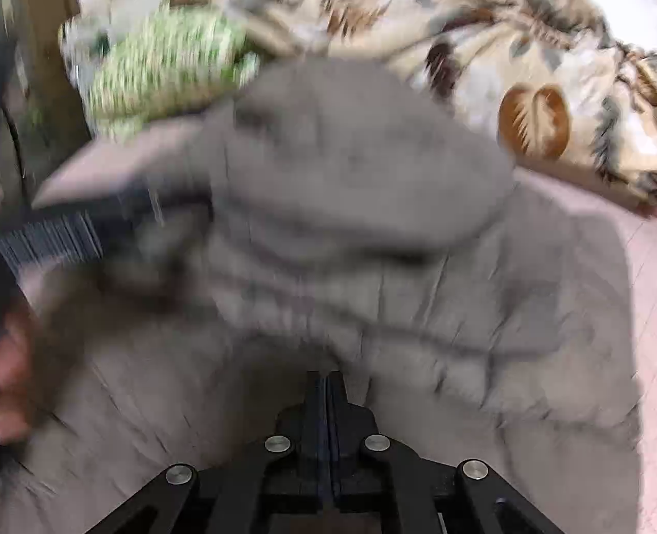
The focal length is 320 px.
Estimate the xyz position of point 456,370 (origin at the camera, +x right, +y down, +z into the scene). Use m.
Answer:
(0.071, 0.055, 0.157)

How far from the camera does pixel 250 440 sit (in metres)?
0.140

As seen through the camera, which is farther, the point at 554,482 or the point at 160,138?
the point at 160,138

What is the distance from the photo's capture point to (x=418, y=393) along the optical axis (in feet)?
0.514

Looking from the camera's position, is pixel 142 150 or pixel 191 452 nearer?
pixel 191 452

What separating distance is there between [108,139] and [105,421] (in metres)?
0.849

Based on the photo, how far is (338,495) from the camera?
0.190 ft

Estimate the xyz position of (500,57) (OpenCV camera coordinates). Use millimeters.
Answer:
(258, -321, 347)

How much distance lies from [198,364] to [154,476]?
75mm

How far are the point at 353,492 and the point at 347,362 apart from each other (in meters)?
0.115

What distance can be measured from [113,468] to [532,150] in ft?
1.870

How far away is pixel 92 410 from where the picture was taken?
146 mm

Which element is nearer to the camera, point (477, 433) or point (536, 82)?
point (477, 433)

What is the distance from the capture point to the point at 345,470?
0.064m

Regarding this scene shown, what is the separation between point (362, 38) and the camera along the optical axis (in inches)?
15.76

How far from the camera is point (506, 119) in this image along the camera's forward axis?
37.5 centimetres

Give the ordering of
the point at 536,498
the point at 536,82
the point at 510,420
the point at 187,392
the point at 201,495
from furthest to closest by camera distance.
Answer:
the point at 536,82 → the point at 187,392 → the point at 510,420 → the point at 536,498 → the point at 201,495

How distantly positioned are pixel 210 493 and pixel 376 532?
0.316 feet

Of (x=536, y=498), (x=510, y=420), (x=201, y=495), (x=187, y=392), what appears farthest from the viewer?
(x=187, y=392)

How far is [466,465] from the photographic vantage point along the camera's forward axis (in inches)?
2.31

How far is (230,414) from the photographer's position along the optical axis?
152 mm

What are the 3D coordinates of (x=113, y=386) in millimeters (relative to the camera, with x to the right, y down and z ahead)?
(-140, 75, 161)
